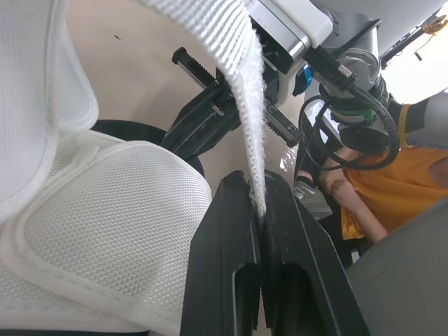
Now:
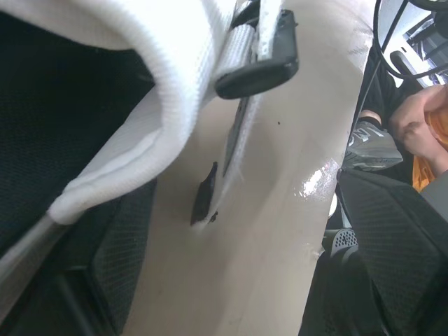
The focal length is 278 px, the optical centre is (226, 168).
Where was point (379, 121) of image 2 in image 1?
[310, 179]
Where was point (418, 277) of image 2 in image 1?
on the gripper
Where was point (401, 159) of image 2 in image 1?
[331, 212]
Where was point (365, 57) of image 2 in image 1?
[294, 163]
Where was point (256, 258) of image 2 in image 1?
out of view
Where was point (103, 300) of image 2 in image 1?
on the gripper
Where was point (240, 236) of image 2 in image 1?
out of view
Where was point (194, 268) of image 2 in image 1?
out of view
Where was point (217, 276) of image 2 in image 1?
out of view
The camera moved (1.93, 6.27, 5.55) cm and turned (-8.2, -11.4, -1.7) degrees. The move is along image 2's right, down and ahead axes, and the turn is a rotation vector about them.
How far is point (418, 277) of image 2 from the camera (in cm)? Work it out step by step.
Same point in image 1: it moves with the camera, so can't triangulate
Depth by eye ≈ 6.1 cm
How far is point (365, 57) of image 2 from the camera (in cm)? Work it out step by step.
Same point in image 1: (294, 163)
Lens distortion: small
Without the rotation = (294, 163) rotated by (8.2, 11.4, 1.7) degrees = (359, 124)
Shift in y = 124 − 57 = 67 px
Pixels from centre = 124 − 168 = -44 px
Depth = (focal length × move down − pixels from centre × move ahead) ÷ shift = (278 × 6.27 − (-44) × 5.55) ÷ 67 = (1743.06 − (-244.2)) ÷ 67 = 1987.26 ÷ 67 = 29.7 cm
